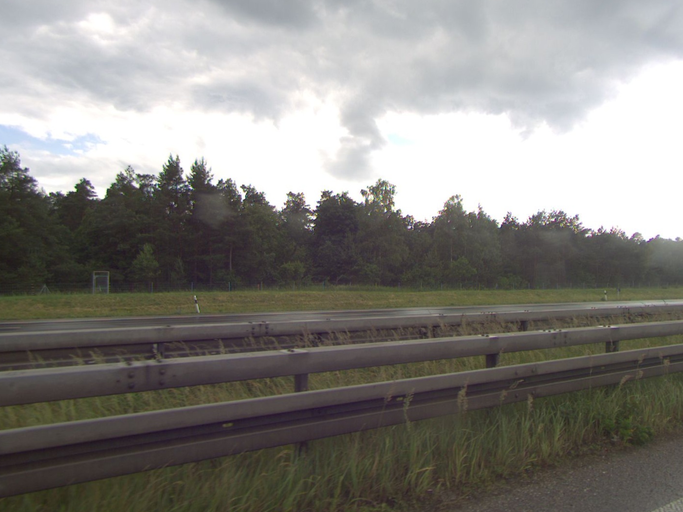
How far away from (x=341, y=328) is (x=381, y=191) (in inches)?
2287

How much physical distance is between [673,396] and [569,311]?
12.1ft

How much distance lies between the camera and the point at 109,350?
4.84 metres

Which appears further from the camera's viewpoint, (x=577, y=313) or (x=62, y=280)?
(x=62, y=280)

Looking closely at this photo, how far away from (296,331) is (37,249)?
4546 cm

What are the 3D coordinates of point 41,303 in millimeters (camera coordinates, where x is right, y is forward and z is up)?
(-18826, 29374, -2863)

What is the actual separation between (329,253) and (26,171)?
33.7 metres

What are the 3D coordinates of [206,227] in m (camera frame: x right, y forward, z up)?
(-14.40, 50.74, 2.90)

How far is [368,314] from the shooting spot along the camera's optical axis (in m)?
6.63

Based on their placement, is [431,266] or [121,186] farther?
[431,266]

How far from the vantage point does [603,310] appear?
30.9 feet

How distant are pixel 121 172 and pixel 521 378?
52.8 m

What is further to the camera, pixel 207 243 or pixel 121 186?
pixel 207 243

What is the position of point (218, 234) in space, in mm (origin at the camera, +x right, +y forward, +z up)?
(-12745, 49292, 2142)

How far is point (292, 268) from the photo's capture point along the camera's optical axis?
177 ft

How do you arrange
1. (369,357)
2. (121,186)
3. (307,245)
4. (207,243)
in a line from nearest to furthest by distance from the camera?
(369,357)
(121,186)
(207,243)
(307,245)

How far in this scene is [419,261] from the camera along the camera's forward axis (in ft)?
223

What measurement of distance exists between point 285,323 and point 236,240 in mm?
44459

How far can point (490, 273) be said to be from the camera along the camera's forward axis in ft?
229

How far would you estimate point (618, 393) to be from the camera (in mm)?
5128

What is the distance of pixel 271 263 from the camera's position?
58.4 m

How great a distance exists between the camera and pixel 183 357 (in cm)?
535

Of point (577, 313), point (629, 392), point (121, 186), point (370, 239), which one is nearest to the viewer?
point (629, 392)
